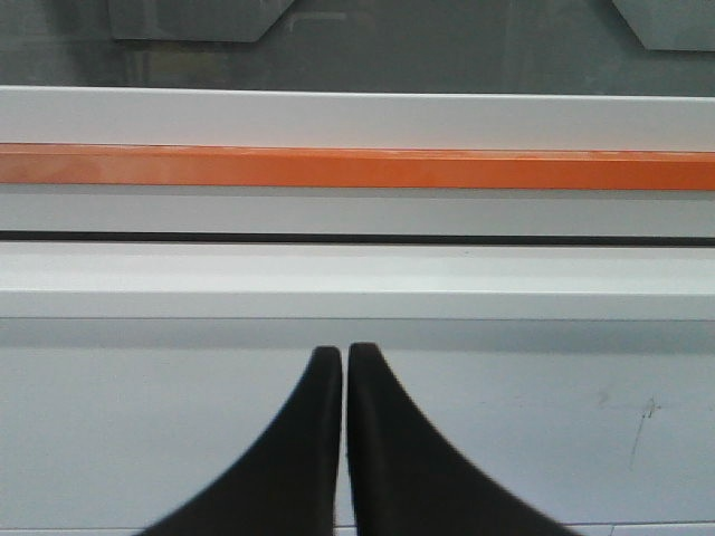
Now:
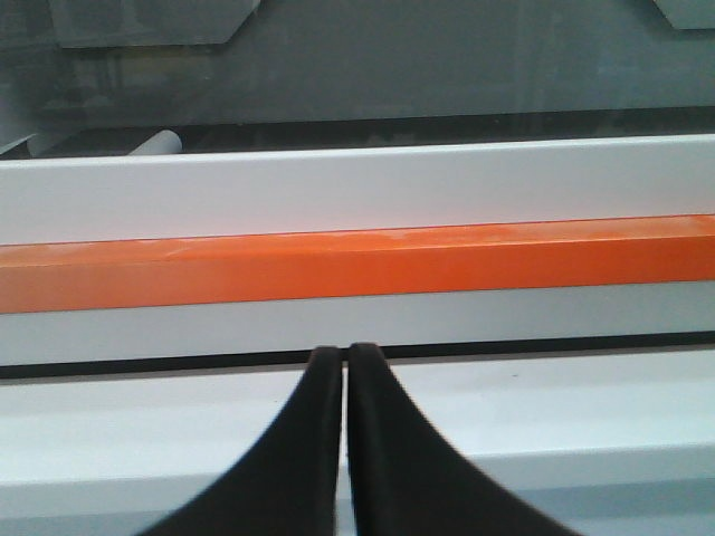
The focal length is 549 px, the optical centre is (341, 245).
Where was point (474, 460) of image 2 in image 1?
[430, 290]
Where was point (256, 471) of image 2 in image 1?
on the gripper
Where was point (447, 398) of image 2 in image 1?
[417, 263]
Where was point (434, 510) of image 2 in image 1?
on the gripper
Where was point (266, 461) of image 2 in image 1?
on the gripper
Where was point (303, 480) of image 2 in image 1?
on the gripper
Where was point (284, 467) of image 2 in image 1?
on the gripper
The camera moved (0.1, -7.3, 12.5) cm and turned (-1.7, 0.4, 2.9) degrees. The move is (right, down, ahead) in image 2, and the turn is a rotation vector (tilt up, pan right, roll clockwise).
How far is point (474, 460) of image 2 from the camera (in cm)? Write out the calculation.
Match in image 1: (430, 290)
Lens distortion: small
With the camera's turn undone = (430, 290) rotated by (1.7, -0.4, -2.9) degrees = (428, 269)
Parallax in y = 269 - 460 = -191 px
Pixels from centre = 269 - 245 = 24 px
Depth = (focal length * move down - pixels from centre * move ahead) / parallax = (549 * (-7.3) - 24 * 12.5) / (-191) = (-4007.7 - 300) / (-191) = -4307.7 / (-191) = 22.6 cm
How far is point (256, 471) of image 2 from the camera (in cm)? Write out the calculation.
Match in image 1: it moves with the camera, so can't triangulate
Depth by eye ≈ 7.2 cm
